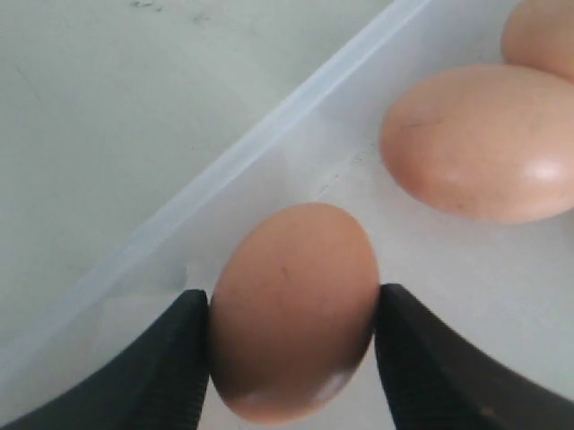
Prompt: Report the depth value at the box wall located at 270,142. Give it in inches. Just the number.
Response: 6

Prompt: From the camera, how far is the surface at 242,374? Give it in inches. Just the number.
Response: 4

Prompt: The surface at 145,163 — depth? Give it in inches. Just the number.
Response: 6

Prompt: Work out how far the surface at 160,119 is from the camera's viewpoint. Give it in inches. Just the number.
Response: 7

Prompt: Range to the surface at 407,184? Give it in inches. Just the number.
Response: 5

